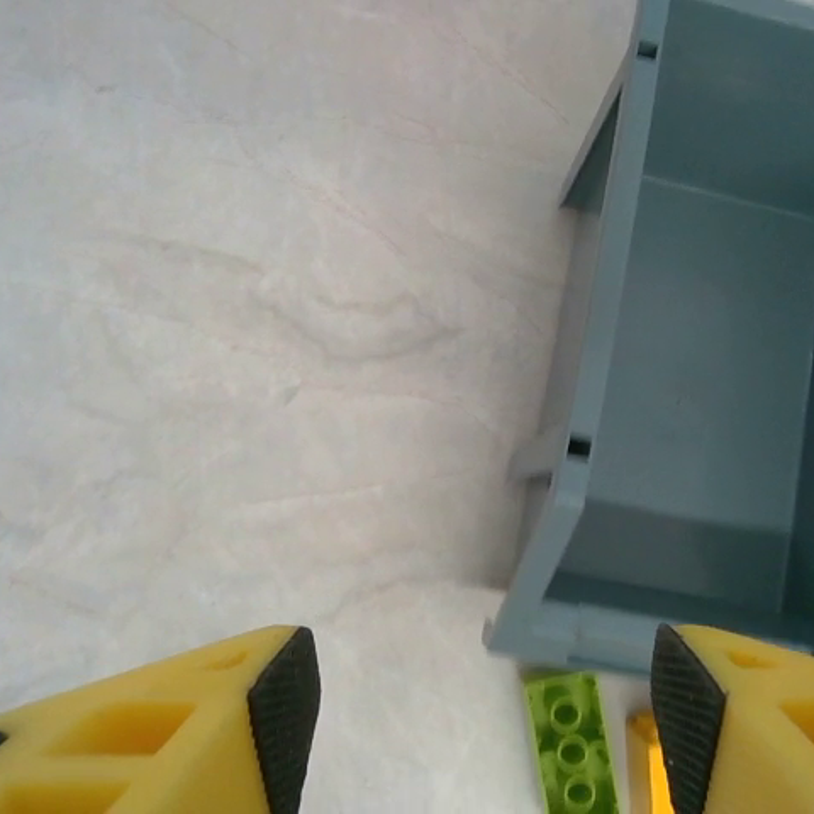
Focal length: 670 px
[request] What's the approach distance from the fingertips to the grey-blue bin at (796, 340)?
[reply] 24cm
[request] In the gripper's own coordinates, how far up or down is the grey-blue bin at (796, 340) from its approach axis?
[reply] Down: 4cm
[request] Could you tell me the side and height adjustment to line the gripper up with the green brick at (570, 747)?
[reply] Right: 4cm; down: 18cm
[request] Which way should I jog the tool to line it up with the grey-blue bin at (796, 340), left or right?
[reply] Right
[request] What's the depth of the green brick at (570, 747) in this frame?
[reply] 28cm
